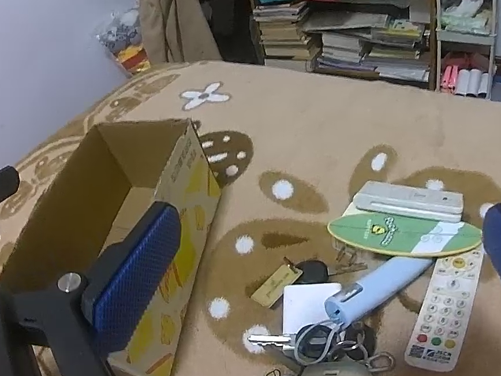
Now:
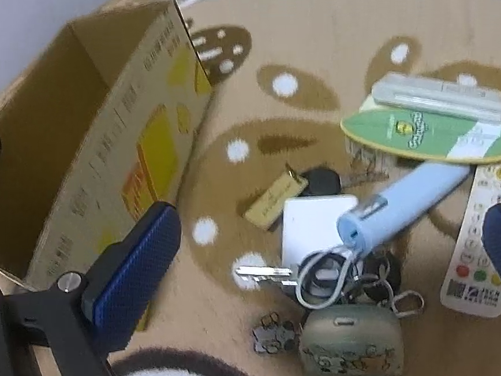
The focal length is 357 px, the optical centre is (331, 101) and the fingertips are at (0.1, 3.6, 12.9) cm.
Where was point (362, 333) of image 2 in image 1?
out of view
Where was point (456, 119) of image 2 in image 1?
[421, 221]
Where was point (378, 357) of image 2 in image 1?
out of view
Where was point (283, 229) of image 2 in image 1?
[283, 308]
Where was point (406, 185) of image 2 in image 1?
[378, 275]
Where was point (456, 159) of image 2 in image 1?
[419, 254]
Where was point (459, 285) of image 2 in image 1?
[419, 348]
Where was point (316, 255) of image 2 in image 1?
[309, 327]
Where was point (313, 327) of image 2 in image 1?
out of view
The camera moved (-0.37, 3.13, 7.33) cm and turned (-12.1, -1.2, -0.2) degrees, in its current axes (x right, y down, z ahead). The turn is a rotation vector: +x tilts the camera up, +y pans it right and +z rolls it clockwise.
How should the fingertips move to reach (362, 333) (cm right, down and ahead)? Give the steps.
Match in image 1: out of view, so can't triangulate
Estimated depth ≈ 14.5 cm
Right of the camera ≈ 1.5 cm
Down from the camera ≈ 11.2 cm
From the fingertips = (right, down, depth) − fingertips = (1.5, 11.2, 14.5) − (0.1, 3.6, 12.9) = (1.4, 7.6, 1.6) cm
Between the fingers? no
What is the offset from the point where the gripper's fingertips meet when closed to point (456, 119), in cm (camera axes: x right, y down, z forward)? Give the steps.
Match in image 1: (421, 221)
Lens distortion: small
Without the rotation = (421, 221) rotated by (12.1, 1.2, 0.2) degrees = (424, 142)
Shift in x = 424 − 456 = -32 px
Pixels from centre = 424 − 331 = 93 px
Depth = (focal length × move right − pixels from centre × move ahead) ÷ shift = (357 × (-0.37) − 93 × 7.33) ÷ (-32) = (-132.09 − 681.69) ÷ (-32) = -813.78 ÷ (-32) = 25.4 cm
Right of the camera ≈ 9.3 cm
Down from the camera ≈ 1.3 cm
From the fingertips = (right, down, depth) − fingertips = (9.3, 1.3, 25.4) − (0.1, 3.6, 12.9) = (9.2, -2.3, 12.5) cm
Between the fingers? no
